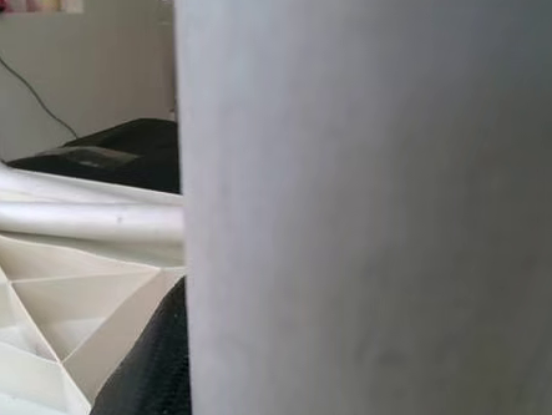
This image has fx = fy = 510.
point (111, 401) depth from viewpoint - 64 mm
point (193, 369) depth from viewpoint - 59 mm
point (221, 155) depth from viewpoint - 53 mm
